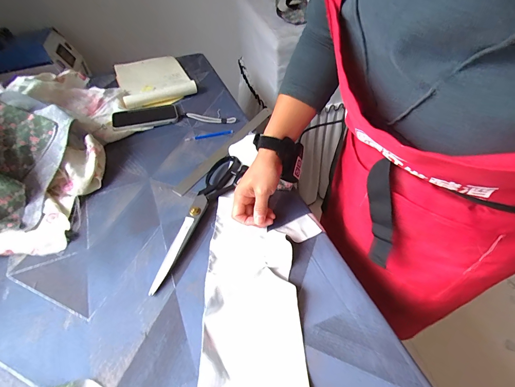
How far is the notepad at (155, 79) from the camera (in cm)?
83.4
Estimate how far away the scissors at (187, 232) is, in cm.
50.5
